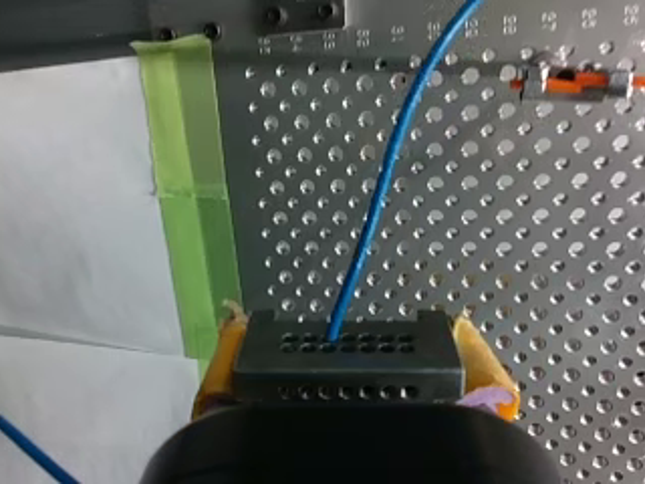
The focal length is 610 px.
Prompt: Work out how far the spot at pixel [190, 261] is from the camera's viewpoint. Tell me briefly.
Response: The spot at pixel [190, 261] sits 41.8 cm from the camera.

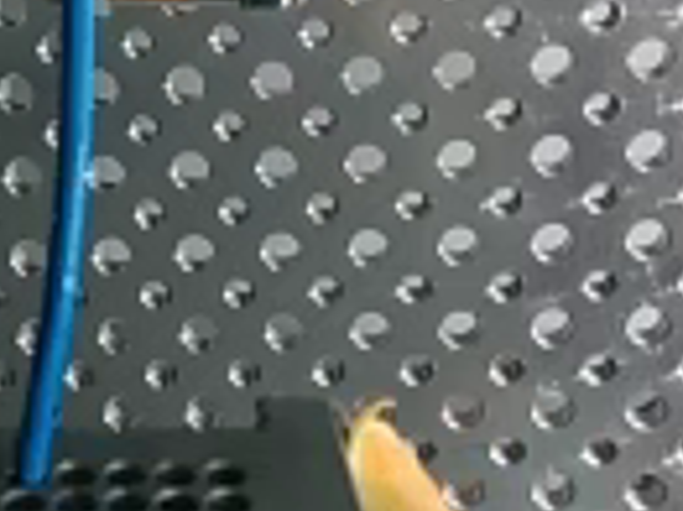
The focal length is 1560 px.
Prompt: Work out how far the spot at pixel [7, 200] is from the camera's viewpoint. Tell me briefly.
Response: The spot at pixel [7, 200] sits 36.5 cm from the camera.

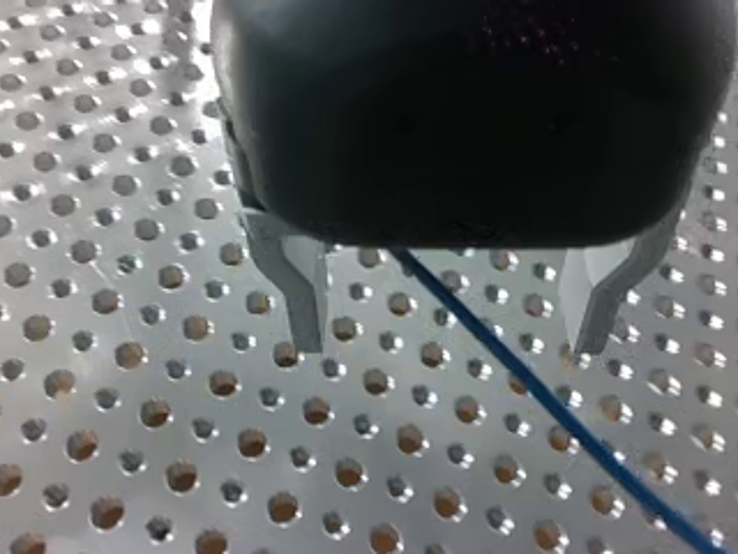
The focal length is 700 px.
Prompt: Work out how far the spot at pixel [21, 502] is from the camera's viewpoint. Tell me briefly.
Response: The spot at pixel [21, 502] sits 18.3 cm from the camera.

